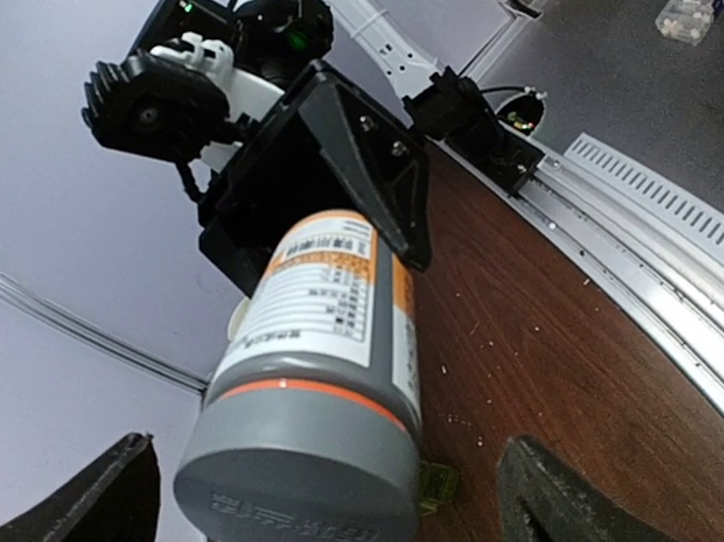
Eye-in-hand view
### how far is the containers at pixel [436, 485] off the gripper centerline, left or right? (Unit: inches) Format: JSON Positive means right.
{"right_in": 4.1}

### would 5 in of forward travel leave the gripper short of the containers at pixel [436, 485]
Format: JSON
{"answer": true}

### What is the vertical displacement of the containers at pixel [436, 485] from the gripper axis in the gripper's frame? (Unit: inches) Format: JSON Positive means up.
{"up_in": -11.8}

